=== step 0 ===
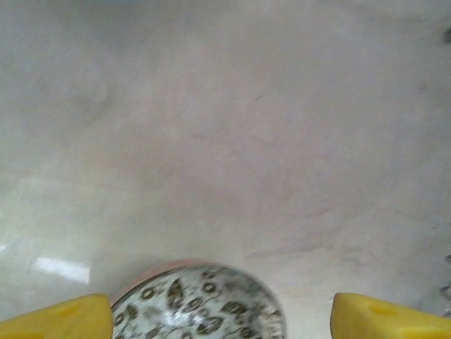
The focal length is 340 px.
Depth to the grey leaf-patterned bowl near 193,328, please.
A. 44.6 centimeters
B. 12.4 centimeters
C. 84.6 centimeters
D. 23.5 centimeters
D
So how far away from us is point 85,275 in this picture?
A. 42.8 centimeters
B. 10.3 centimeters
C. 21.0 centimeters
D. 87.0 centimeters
C
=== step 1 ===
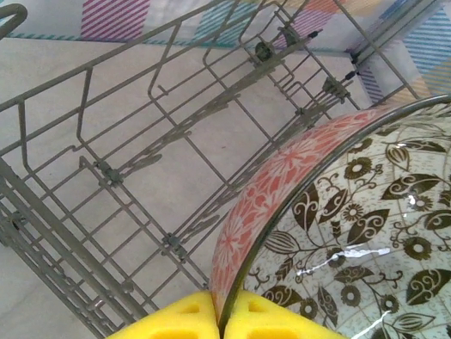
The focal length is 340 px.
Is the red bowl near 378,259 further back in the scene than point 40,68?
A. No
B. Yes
A
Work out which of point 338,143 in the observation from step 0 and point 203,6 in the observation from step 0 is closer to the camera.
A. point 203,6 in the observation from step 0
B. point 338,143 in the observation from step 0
A
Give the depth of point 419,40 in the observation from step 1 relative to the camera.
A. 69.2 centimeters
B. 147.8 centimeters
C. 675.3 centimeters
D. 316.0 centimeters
A
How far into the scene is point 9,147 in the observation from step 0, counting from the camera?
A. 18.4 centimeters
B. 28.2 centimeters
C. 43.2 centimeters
A
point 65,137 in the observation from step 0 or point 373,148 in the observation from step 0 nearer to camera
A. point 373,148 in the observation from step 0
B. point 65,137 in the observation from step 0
B
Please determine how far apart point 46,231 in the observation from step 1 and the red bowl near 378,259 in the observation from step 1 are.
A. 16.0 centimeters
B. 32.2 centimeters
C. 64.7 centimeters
A
